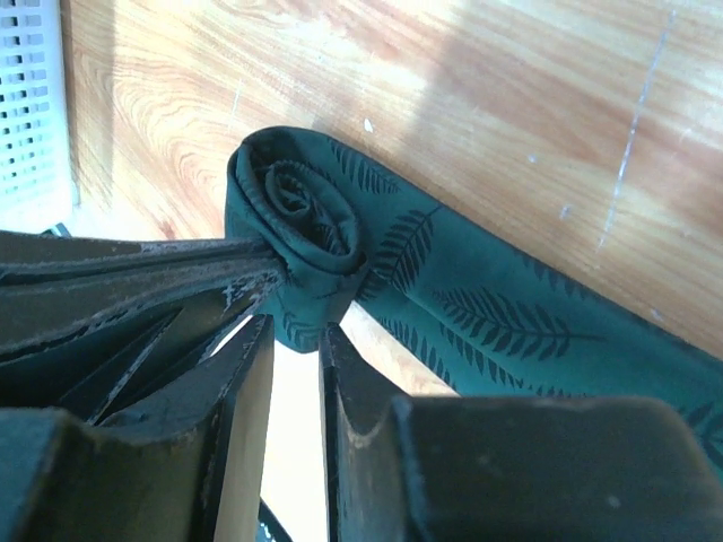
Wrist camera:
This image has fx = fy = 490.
Please tell me the depth of the spot at pixel <556, 35> as seen from the camera. I need it in mm. about 111 millimetres
what's the real distance the spot at pixel <345, 299> to the spot at pixel <685, 99>
I need it in mm. about 98 millimetres
Find the distance between the spot at pixel <685, 99> and the camera. I need it in mm. about 100 millimetres
How far into the scene is the spot at pixel <651, 143>, counting from the camera (mm)? about 106 millimetres
